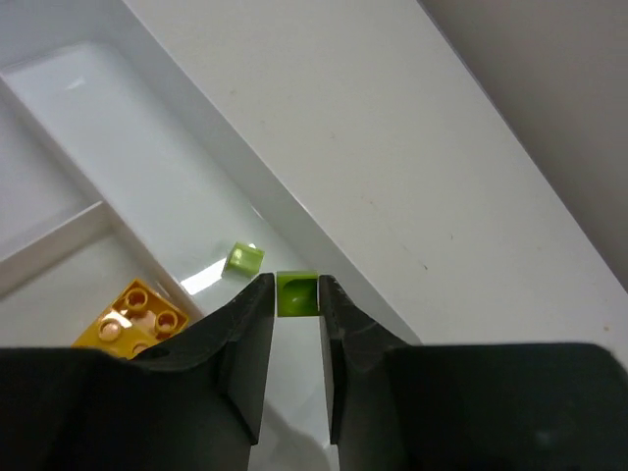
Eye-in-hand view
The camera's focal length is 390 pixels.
[request] How much further from the lens than the surface at column 228, row 49 is the surface at column 537, row 120 in cm?
[reply] 11
[request] Where along the depth axis is the surface at column 375, row 238, counting from the camera in cm?
[reply] 26
[request] Report the point-to-point distance between the surface at column 375, row 238 and the surface at column 228, row 49. Measure in cm.
[reply] 16
[request] Which is further into the scene, the surface at column 342, row 235 or the surface at column 336, row 295?
[reply] surface at column 342, row 235
